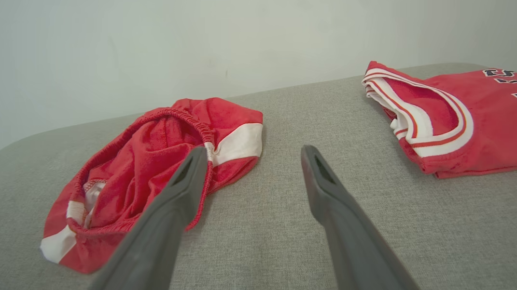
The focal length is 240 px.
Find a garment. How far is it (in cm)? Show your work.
Position in the image: (121, 178)
Edges: (57, 262), (242, 107)
Size in pixels = sqrt((242 - 57)**2 + (262 - 107)**2) = 241 px
Actual size ~ 23.4 cm
Depth = focal length * actual size / size in pixels = 240 * 23.4 / 241 = 23.3 cm
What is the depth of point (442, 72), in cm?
38.7
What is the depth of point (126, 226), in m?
0.190
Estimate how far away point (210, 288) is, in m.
0.171
